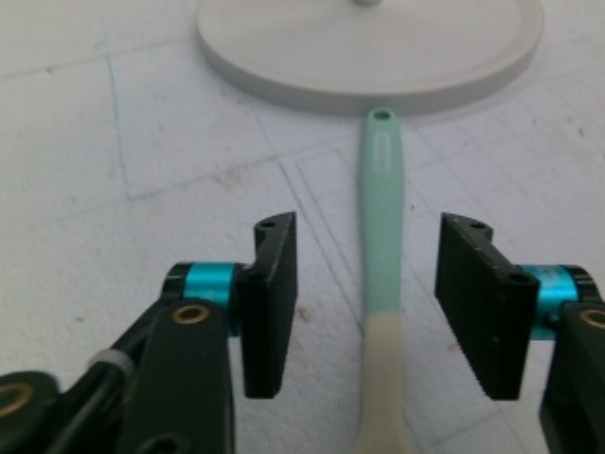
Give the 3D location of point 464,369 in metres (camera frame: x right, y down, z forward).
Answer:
(0.048, 0.042, 0.118)

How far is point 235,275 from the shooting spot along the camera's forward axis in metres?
0.080

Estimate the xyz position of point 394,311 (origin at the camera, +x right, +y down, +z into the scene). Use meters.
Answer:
(0.030, 0.027, 0.130)

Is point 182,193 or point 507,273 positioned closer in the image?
point 507,273

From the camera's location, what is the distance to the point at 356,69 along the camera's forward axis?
20.5 centimetres

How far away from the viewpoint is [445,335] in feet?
0.411

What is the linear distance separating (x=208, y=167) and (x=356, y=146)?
66 millimetres

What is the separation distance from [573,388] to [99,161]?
19.3 cm

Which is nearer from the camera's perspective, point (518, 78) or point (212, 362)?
point (212, 362)

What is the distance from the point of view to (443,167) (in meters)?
0.171

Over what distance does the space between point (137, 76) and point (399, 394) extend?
214 millimetres

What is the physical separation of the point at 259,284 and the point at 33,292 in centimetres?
11.4

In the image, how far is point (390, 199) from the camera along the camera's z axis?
15.7cm

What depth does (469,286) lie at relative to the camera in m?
0.084

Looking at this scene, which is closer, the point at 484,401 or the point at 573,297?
the point at 573,297

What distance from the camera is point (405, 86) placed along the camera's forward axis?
7.52 inches

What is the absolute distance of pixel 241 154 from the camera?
18.6 cm

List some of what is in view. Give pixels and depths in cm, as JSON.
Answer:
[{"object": "utensil", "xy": [380, 218], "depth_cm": 15.2}]
